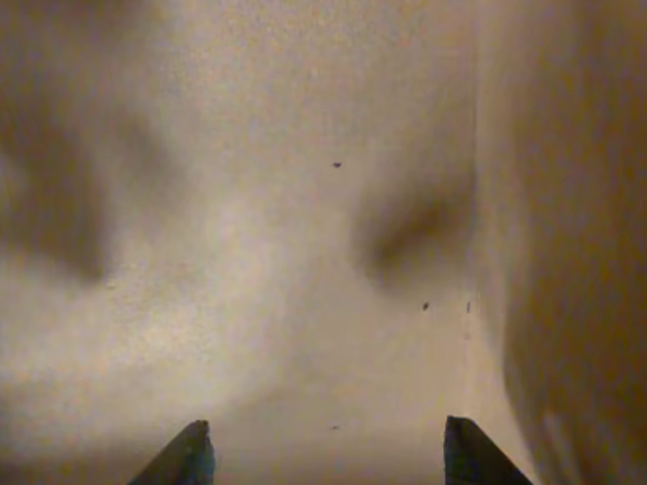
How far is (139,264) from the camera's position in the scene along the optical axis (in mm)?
114

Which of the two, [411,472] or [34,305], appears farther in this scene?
[411,472]

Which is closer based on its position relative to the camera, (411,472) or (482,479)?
(482,479)

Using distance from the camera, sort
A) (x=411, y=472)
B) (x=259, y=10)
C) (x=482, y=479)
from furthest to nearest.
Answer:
(x=411, y=472) > (x=259, y=10) > (x=482, y=479)

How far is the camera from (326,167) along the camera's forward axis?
4.24 inches

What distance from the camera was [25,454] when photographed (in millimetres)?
130

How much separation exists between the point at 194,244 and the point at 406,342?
2.10 inches

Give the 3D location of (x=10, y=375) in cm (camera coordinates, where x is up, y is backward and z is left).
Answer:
(-3.1, -12.3, 7.2)

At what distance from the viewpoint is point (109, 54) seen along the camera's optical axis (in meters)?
0.097

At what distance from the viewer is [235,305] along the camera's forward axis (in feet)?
0.393

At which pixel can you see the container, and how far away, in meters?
(285, 225), 0.112 meters

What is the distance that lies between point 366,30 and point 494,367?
83 millimetres

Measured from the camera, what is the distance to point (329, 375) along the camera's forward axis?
129 mm

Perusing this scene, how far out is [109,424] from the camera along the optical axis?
130mm

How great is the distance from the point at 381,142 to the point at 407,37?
20 mm

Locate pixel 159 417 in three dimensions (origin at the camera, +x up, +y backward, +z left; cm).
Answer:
(-4.3, -13.1, 4.0)

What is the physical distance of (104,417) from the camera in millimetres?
129
